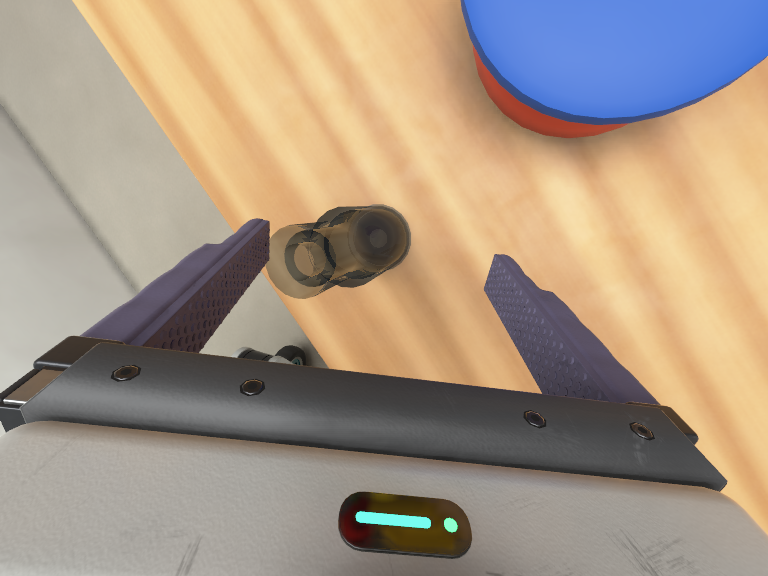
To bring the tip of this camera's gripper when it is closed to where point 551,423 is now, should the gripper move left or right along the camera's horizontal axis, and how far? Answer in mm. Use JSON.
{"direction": "right", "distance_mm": 36}

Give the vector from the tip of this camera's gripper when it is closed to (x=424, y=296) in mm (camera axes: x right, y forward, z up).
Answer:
(43, 157, -27)

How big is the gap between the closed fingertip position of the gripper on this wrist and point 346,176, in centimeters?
18.0

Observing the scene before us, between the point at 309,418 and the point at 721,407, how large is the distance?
41.4 centimetres

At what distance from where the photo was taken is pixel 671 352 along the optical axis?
0.319 meters

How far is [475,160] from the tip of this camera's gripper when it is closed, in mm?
174

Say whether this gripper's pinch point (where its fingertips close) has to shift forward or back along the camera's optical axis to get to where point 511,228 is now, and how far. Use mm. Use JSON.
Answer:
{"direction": "forward", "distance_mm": 121}

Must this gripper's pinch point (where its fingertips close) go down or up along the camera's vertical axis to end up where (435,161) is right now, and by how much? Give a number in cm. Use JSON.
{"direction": "up", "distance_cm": 10.0}

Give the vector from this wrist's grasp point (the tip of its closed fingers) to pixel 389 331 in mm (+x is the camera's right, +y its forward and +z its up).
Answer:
(7, 176, -65)

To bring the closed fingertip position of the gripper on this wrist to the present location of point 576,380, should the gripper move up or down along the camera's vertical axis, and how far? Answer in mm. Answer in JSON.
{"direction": "down", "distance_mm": 49}

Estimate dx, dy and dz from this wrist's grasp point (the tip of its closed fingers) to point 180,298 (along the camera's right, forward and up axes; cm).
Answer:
(-6.4, -9.3, -2.2)

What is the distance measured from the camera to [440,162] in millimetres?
331

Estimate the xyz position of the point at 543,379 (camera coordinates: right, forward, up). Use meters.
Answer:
(0.061, 0.136, -0.035)

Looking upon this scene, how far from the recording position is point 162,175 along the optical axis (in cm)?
128.0

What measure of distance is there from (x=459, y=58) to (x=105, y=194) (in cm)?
155.9

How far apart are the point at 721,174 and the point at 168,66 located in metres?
0.526

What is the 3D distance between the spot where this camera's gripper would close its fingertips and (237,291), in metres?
0.083

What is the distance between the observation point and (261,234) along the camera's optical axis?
183 millimetres

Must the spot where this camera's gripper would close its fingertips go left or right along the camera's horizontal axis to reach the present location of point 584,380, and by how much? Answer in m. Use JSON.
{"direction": "right", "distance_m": 0.066}

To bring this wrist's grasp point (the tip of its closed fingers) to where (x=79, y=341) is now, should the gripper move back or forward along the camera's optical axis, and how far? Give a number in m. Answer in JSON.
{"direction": "back", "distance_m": 0.120}
